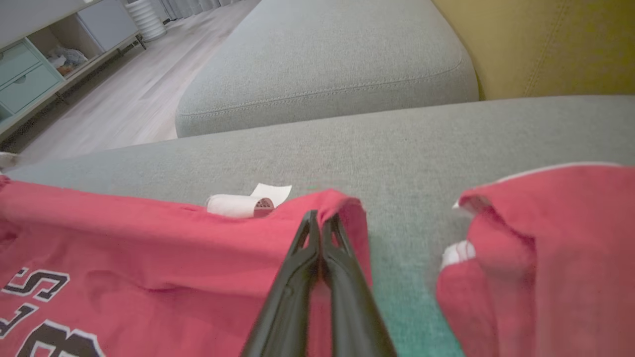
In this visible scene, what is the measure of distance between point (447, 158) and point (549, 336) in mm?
141

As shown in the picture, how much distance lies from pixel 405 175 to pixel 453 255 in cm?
7.6

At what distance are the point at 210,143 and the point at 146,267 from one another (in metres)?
0.168

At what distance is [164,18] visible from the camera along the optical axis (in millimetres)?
3013

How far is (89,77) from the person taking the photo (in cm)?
218.6

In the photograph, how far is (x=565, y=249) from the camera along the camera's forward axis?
0.228 ft

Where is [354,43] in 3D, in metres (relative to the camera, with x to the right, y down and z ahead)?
(0.063, -0.262, 0.410)

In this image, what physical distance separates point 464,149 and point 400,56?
0.257 metres

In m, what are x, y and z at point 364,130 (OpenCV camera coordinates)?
(0.045, -0.066, 0.236)

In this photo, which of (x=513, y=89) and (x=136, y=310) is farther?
(x=513, y=89)

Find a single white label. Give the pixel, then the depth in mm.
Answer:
(243, 204), 153 mm

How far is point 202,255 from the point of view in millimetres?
144

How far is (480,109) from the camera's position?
0.235 m

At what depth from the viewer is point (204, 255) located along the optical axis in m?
0.144

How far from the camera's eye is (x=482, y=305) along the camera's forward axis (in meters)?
0.097

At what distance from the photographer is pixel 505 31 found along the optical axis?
317mm

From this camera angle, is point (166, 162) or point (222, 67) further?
point (222, 67)

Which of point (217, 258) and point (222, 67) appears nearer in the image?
point (217, 258)
